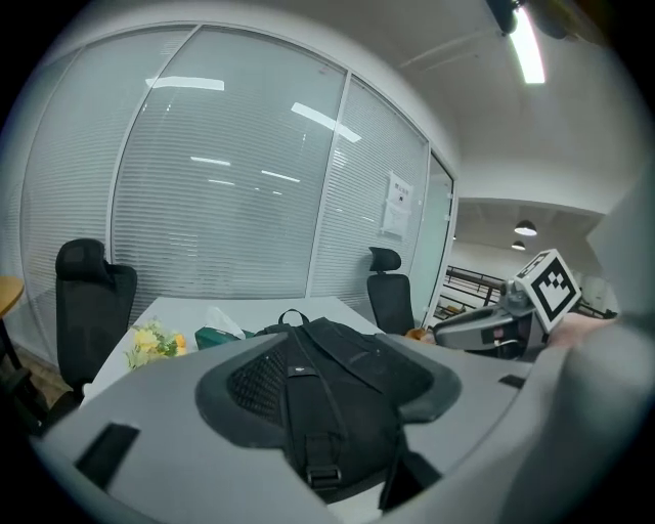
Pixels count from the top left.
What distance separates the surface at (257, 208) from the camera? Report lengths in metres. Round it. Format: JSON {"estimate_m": 0.68}
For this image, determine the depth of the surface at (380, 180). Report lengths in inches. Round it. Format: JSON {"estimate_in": 40}
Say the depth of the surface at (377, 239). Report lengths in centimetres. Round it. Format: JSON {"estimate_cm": 113}
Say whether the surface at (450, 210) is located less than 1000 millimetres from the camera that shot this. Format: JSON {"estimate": false}
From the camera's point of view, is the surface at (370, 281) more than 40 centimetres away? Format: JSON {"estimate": true}
